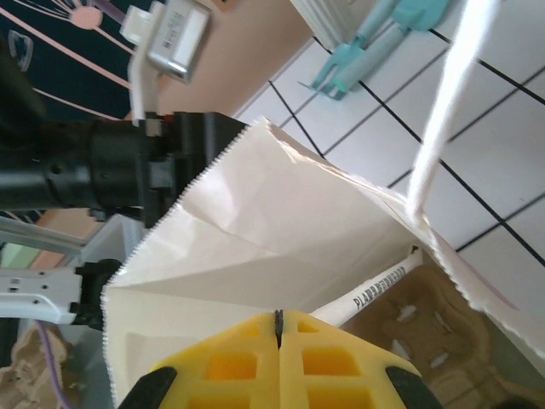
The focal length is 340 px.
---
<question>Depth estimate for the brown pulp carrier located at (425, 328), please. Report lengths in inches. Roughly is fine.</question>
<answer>12</answer>
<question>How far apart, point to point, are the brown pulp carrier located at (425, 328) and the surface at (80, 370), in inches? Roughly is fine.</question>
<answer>24</answer>
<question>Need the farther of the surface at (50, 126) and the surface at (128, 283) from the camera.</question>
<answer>surface at (50, 126)</answer>
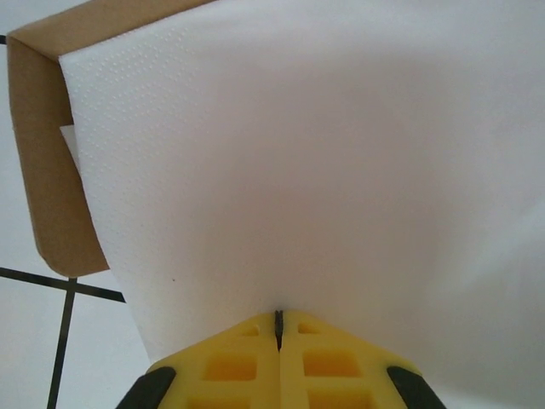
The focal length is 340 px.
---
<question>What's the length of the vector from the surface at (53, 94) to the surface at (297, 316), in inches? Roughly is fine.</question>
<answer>3</answer>
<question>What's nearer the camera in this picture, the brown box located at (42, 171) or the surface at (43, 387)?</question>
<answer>brown box located at (42, 171)</answer>
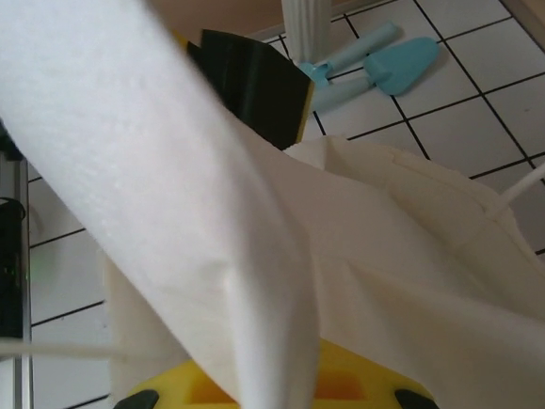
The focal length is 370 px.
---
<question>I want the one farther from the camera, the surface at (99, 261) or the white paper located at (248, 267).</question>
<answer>surface at (99, 261)</answer>
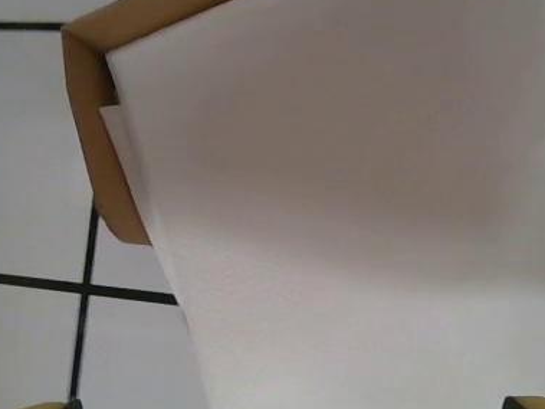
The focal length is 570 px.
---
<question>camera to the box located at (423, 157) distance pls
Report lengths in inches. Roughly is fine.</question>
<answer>6</answer>
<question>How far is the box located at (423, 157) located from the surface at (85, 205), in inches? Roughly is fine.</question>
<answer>5</answer>
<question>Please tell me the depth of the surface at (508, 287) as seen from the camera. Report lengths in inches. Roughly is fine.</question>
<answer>5</answer>
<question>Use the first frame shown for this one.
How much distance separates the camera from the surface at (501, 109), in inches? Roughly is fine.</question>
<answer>13</answer>
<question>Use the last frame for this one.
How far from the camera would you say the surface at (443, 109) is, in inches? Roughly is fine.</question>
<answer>6</answer>
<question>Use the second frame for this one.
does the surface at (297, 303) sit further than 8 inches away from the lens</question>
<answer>no</answer>
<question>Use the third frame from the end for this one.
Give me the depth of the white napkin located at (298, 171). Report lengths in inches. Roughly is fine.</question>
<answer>3</answer>
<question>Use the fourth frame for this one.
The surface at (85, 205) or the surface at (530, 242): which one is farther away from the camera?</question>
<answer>surface at (85, 205)</answer>
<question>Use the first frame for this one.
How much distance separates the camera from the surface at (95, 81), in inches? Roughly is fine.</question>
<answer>22</answer>
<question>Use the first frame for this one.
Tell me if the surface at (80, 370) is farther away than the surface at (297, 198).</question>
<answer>yes</answer>
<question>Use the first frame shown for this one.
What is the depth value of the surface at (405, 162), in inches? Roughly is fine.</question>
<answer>15</answer>
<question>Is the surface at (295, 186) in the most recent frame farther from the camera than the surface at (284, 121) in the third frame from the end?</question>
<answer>yes</answer>
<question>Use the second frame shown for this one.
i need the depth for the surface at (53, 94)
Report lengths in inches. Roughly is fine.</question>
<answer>4</answer>
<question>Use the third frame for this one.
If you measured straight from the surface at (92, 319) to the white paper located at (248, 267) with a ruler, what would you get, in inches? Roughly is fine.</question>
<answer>17</answer>
